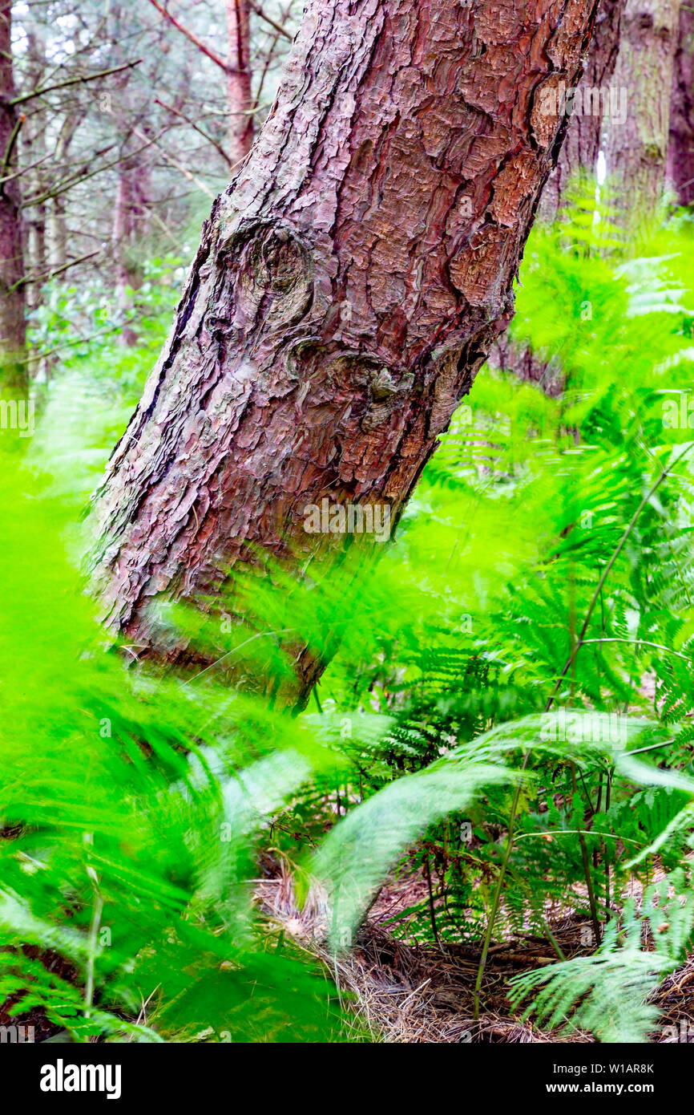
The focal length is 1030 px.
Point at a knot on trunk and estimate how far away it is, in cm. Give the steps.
Pixel: (270, 274)
Opposite edges: (263, 220), (277, 329)
Size in the image = sqrt((277 - 263)**2 + (329 - 220)**2) = 110 px
Actual size ~ 14.7 cm
Distance = focal length * actual size / size in the image = 1030 * 14.7 / 110 = 137.6 cm
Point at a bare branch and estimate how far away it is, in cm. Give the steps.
Pixel: (73, 82)
Opposite edges: (10, 102), (142, 60)
Size in the image = sqrt((142 - 10)**2 + (102 - 60)**2) = 139 px
Actual size ~ 44.2 cm
Distance = focal length * actual size / size in the image = 1030 * 44.2 / 139 = 327.5 cm
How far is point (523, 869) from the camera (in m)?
1.476
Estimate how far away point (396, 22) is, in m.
1.339
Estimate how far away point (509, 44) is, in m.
1.336
